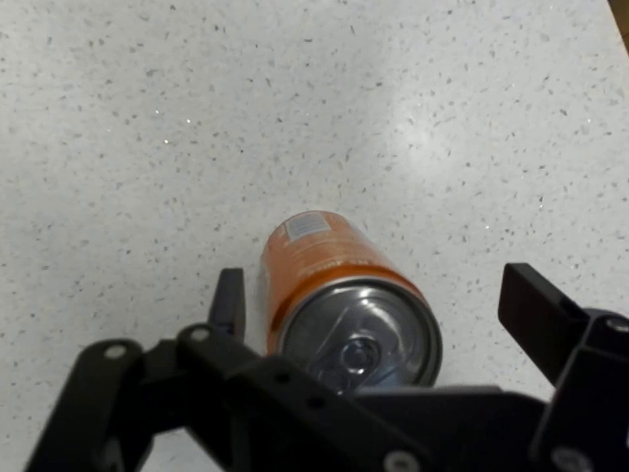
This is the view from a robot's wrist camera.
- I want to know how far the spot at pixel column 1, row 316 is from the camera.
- 23.7 cm from the camera.
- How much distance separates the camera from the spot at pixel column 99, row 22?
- About 21.6 cm from the camera.
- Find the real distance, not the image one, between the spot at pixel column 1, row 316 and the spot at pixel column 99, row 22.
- Straight line: 15.5 cm.
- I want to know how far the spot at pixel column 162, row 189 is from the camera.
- I'd say 23.6 cm.
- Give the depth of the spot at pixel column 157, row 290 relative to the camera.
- It's 24.7 cm away.
